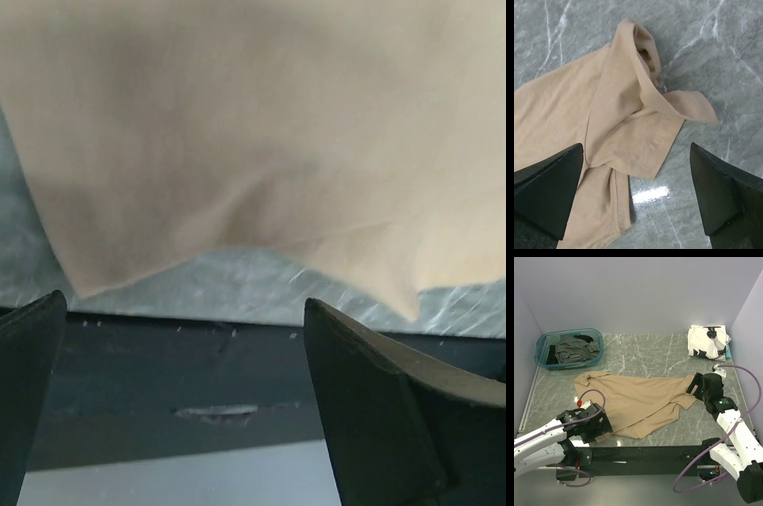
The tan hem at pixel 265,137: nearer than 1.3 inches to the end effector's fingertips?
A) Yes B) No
B

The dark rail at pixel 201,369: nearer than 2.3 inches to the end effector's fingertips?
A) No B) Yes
A

